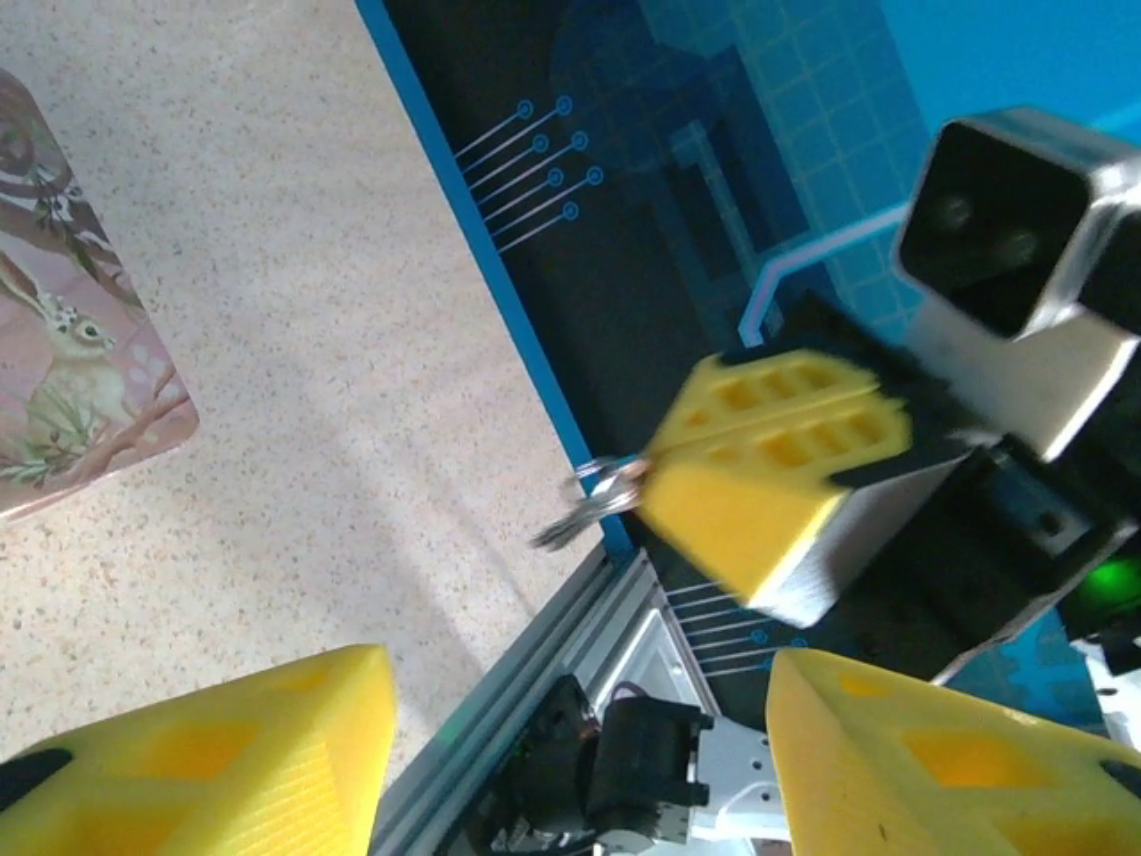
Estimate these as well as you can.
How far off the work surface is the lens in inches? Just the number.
14.9
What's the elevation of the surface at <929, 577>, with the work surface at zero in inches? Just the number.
13.8
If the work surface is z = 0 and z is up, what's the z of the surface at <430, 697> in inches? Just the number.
0.0
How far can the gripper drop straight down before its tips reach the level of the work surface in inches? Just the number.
12.7
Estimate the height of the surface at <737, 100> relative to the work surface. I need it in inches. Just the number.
10.9
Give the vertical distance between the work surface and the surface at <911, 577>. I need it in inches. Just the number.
13.7
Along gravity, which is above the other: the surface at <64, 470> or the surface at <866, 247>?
surface at <866, 247>
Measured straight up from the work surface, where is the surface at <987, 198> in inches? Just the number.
15.4
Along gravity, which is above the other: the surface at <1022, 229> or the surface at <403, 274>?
surface at <1022, 229>
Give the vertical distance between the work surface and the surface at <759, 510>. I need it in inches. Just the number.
13.1
